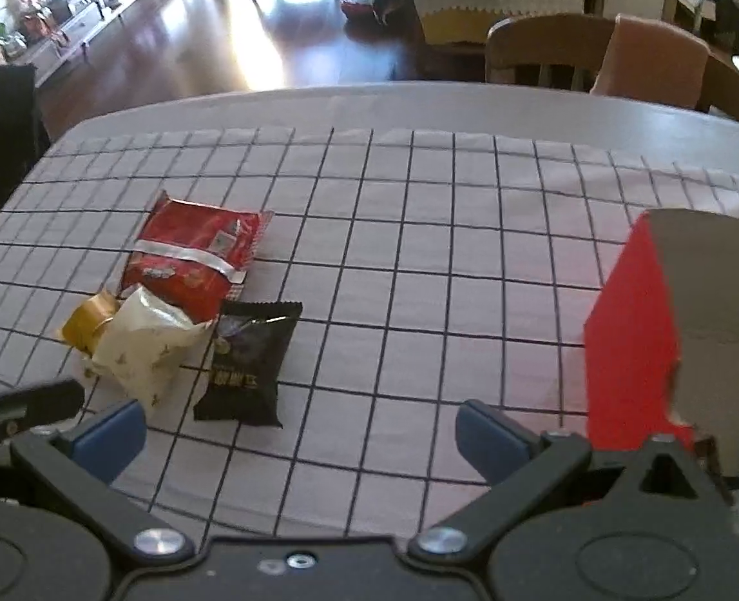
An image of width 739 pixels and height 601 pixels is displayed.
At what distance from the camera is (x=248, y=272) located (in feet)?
1.15

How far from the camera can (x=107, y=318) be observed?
0.999 ft

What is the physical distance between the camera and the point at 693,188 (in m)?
0.38

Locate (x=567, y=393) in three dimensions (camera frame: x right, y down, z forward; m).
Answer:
(0.126, 0.058, 0.281)

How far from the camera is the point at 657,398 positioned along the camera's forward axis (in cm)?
17.9

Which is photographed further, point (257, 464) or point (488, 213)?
point (488, 213)

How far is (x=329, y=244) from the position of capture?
36.1 cm

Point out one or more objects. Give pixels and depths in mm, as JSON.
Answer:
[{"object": "red box", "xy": [634, 343], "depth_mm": 213}]

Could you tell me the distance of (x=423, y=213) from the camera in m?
0.37

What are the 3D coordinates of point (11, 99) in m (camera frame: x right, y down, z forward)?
(-0.811, -0.472, 0.809)

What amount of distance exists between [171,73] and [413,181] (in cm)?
237.6

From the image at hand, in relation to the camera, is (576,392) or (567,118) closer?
(576,392)

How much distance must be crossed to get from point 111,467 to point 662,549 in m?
0.11

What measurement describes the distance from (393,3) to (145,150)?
5.251ft

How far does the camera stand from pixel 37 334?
0.33m

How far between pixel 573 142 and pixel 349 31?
2.31m

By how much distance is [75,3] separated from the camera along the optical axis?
2.23m

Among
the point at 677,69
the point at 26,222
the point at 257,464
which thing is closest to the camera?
the point at 257,464
